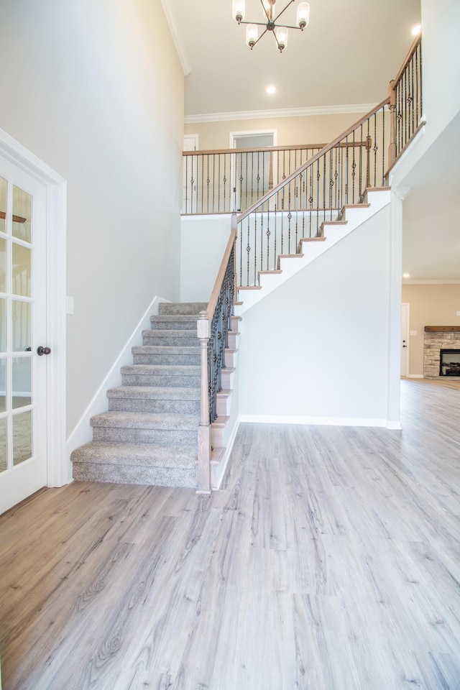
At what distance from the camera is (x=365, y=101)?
6.20 meters

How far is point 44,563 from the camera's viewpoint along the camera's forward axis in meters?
1.54

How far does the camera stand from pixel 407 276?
843cm

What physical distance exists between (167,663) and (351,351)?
3.46m

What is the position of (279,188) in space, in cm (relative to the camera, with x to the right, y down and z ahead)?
(61, -193, 398)

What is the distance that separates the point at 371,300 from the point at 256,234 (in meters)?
1.99

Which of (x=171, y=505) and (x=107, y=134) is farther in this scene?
(x=107, y=134)

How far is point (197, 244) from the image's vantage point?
17.0ft

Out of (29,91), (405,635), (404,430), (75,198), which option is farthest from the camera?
(404,430)

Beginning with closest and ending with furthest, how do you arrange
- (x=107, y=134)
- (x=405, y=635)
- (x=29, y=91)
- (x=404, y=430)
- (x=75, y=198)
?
(x=405, y=635) < (x=29, y=91) < (x=75, y=198) < (x=107, y=134) < (x=404, y=430)

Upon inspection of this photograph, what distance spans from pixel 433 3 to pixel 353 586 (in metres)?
4.18

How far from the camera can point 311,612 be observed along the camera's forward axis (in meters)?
1.27

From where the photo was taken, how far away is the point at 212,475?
2.27m

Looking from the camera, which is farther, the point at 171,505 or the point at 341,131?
the point at 341,131

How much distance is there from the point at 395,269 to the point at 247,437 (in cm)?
259

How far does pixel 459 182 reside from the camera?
3299 mm

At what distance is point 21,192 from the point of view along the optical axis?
204 centimetres

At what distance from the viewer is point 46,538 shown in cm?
173

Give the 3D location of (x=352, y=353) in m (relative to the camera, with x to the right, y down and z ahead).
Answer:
(1.49, 0.11, 3.92)

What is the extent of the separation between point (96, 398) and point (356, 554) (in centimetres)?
220

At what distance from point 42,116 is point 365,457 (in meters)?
3.57

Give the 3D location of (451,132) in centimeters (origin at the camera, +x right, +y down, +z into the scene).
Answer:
(169, -163, 246)

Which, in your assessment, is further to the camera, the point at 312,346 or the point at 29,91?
the point at 312,346
